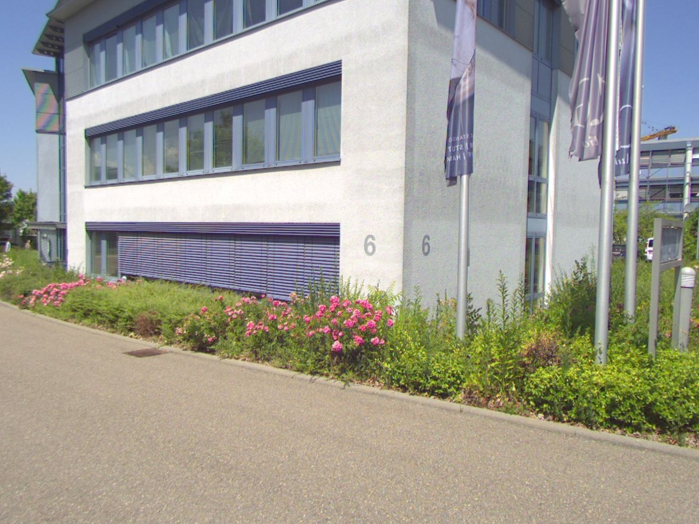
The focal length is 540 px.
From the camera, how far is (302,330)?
6.78 metres

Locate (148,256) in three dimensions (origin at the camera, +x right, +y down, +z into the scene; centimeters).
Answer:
(-620, -17, 1637)

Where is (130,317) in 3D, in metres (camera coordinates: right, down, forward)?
(-3.83, 0.93, 9.23)

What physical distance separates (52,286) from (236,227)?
14.4ft

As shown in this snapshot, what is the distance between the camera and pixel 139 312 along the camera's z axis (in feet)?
29.6

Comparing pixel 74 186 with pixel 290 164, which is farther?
pixel 74 186

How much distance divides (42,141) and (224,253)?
60.1ft

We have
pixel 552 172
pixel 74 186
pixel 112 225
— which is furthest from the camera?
pixel 74 186

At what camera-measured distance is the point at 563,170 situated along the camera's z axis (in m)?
16.1

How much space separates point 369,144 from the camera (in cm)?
1052

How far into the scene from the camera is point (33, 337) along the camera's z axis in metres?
8.74

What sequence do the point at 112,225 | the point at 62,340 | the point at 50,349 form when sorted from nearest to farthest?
1. the point at 50,349
2. the point at 62,340
3. the point at 112,225

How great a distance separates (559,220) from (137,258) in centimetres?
1291

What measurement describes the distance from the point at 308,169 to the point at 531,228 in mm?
6802

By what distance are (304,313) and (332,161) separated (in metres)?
4.82

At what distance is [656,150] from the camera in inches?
1995

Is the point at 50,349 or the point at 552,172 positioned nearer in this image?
the point at 50,349

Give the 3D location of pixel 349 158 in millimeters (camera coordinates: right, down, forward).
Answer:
(-19, -2024, 10889)

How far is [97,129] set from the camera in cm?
1811

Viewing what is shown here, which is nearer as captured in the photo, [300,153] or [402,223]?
[402,223]

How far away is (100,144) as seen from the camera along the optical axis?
1824 cm

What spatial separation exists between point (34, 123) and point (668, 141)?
50497mm

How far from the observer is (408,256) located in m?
10.2
